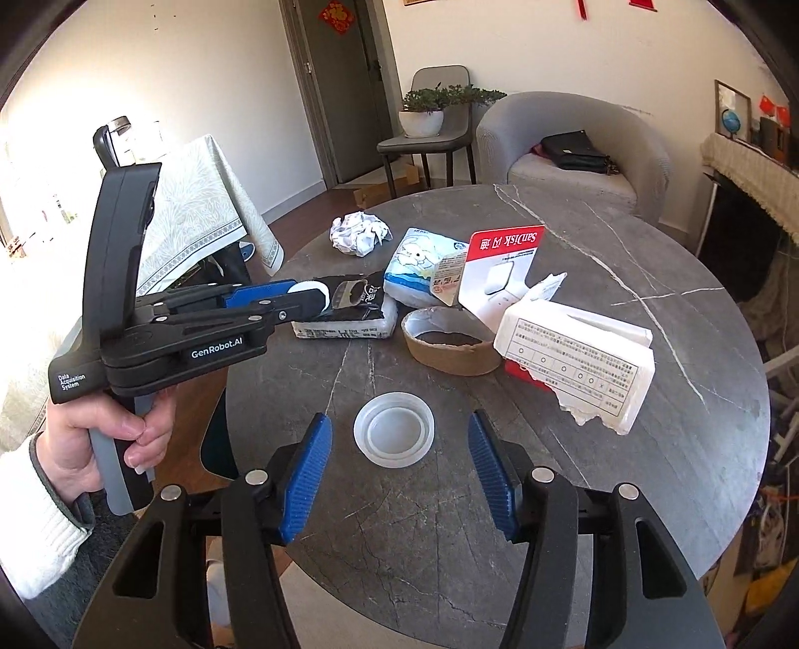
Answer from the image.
From this photo, how wide is the wider white plastic lid near (x=395, y=427), in m? Number only. Answer: 0.04
Give an estimate of the distance between the blue-white tissue pack near (x=412, y=266) and the wider white plastic lid near (x=395, y=427). I need it in m. Number only. Answer: 0.11
Find the depth of the blue-white tissue pack near (x=412, y=266). I need it in m. Number only. Answer: 0.21
